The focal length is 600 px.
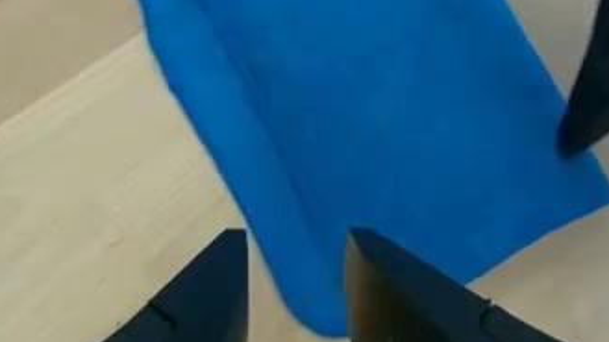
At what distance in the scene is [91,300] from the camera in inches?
8.81

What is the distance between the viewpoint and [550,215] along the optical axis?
276 mm

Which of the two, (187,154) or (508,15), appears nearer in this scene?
(187,154)

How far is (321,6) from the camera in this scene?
26.8 centimetres

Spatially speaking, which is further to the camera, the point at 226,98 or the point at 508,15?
the point at 508,15

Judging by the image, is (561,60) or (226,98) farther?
(561,60)

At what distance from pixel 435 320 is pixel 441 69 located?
0.218 m

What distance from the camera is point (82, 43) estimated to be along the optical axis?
0.241 metres

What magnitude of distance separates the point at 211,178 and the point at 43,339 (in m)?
0.090

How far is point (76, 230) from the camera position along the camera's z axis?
22.7cm

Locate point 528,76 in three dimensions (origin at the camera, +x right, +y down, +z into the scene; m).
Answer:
(0.101, -0.043, 0.286)

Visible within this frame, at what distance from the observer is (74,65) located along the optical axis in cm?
23.8

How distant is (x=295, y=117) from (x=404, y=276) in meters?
0.174

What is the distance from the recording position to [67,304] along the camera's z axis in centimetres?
22.1

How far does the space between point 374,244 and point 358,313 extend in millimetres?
14

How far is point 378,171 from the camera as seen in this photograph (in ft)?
0.855

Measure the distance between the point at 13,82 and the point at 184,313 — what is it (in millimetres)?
198

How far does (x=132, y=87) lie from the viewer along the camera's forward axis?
24.2cm

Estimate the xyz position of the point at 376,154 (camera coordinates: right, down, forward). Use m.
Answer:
(0.030, -0.007, 0.262)

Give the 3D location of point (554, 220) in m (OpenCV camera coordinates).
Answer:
(0.108, 0.022, 0.276)

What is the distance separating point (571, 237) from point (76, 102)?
220 millimetres
